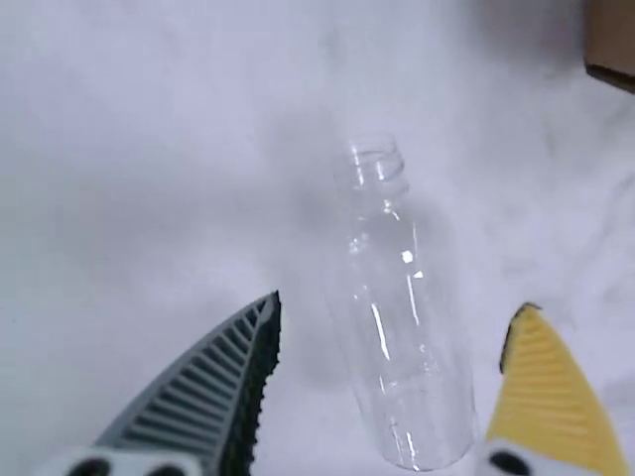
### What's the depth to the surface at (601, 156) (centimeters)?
The surface at (601, 156) sits about 15.2 cm away.

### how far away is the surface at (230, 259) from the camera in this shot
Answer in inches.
Around 6.4 in.

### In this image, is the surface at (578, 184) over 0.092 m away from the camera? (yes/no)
Yes.

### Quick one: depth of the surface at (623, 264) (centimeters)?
17.4 cm.

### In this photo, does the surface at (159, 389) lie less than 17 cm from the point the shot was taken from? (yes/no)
Yes.

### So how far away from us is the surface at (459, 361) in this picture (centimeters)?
Depth: 19.1 cm.

